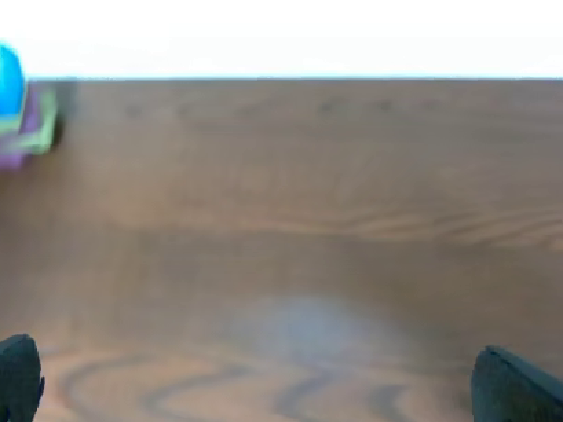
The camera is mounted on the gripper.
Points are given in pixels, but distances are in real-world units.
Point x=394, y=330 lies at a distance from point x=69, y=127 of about 616 millimetres.
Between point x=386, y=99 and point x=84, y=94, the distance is 543 millimetres.
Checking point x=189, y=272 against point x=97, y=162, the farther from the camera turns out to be point x=97, y=162.
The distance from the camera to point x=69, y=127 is 747 millimetres.
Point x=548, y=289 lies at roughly 511 millimetres from the camera.
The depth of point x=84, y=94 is 810 millimetres.
